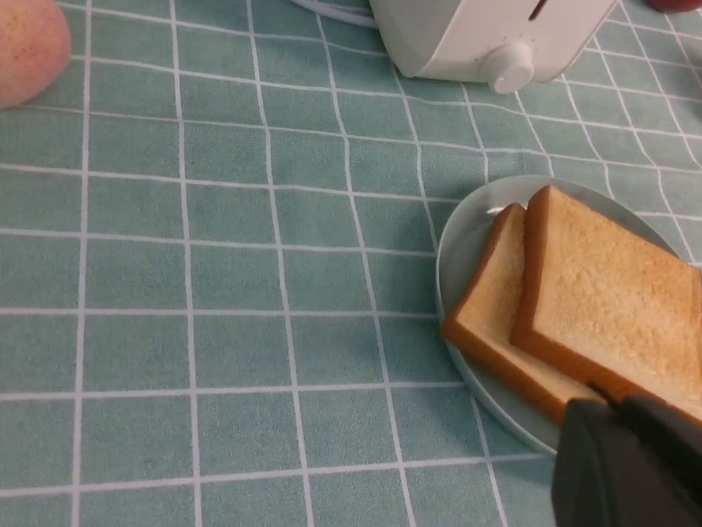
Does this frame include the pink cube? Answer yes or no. no
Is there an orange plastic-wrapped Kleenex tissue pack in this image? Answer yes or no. no
